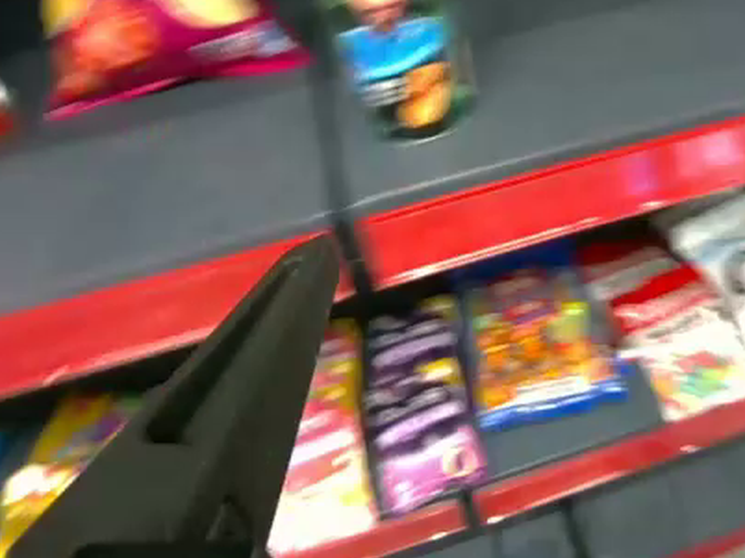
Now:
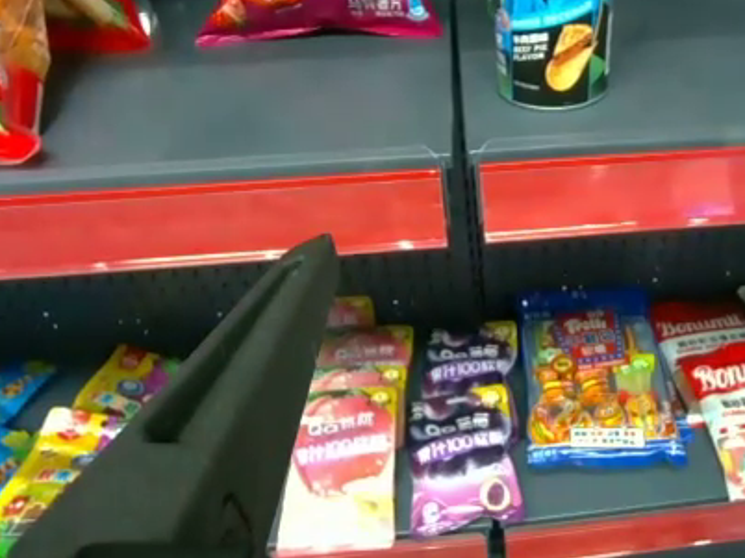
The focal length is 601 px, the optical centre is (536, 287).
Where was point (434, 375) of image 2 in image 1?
[383, 360]
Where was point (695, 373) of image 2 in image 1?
[621, 312]
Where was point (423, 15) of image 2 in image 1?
[279, 47]
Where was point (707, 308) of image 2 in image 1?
[624, 244]
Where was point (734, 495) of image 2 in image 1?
[671, 417]
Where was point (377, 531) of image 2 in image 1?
[357, 517]
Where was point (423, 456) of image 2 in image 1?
[385, 441]
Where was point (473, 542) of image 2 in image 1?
[449, 506]
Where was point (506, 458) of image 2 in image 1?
[464, 426]
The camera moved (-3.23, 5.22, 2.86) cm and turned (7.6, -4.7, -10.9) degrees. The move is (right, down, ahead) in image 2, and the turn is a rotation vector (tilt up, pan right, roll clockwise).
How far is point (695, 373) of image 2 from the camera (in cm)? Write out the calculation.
Match in image 1: (621, 312)
Lens distortion: small
With the camera's turn undone = (621, 312) rotated by (-7.6, 4.7, 10.9) degrees = (659, 414)
Shift in y = 414 - 373 = 41 px
Pixels from centre = 414 - 287 = 127 px
Depth = (focal length × move down - pixels from centre × move ahead) / shift = (601 × 5.22 - 127 × 2.86) / 41 = (3137.22 - 363.22) / 41 = 2774 / 41 = 67.7 cm
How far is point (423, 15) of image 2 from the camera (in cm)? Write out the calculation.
Match in image 1: (279, 47)
Lens distortion: small
With the camera's turn undone = (279, 47) rotated by (-7.6, 4.7, 10.9) degrees = (384, 104)
Shift in y = 104 - 15 = 89 px
Pixels from centre = 104 - 287 = -183 px
Depth = (focal length × move down - pixels from centre × move ahead) / shift = (601 × 5.22 - (-183) × 2.86) / 89 = (3137.22 - (-523.38)) / 89 = 3660.6 / 89 = 41.1 cm
